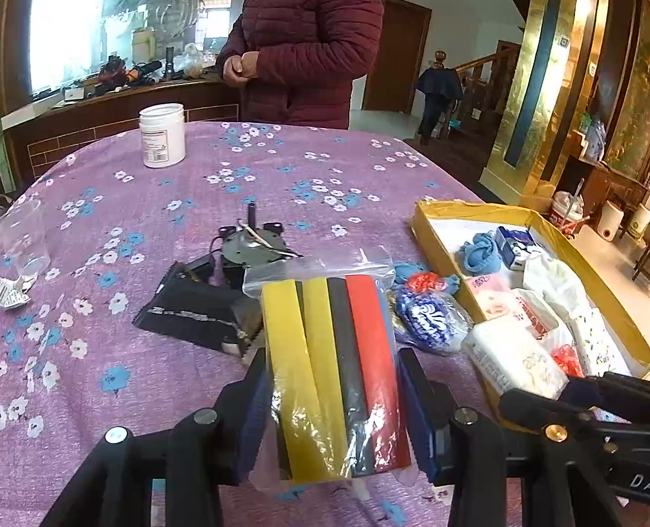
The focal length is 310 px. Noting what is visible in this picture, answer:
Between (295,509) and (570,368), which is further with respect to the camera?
(570,368)

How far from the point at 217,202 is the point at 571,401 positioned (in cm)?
45.0

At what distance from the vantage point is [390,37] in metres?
3.862

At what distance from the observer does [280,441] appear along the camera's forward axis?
0.093 m

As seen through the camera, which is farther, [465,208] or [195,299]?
[465,208]

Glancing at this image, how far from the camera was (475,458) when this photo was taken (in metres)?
0.057

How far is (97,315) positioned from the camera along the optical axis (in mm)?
241

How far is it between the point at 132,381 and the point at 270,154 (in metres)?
0.492

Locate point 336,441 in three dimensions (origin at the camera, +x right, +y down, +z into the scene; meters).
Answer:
(0.004, 0.058, 0.091)

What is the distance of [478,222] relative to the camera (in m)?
0.421

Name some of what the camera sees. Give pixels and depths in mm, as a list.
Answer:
- purple flowered table (133,196): 418 mm
- maroon jacket (306,33): 628 mm
- white jar (162,135): 468 mm

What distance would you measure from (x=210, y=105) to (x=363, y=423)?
1255 millimetres

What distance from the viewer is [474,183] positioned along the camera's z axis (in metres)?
2.349

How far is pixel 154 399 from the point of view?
0.630ft

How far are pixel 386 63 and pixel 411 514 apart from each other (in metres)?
5.281

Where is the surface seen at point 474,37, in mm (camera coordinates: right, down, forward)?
(2483, -3893, 3862)

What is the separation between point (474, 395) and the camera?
22.2 centimetres

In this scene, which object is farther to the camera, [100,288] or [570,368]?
[100,288]
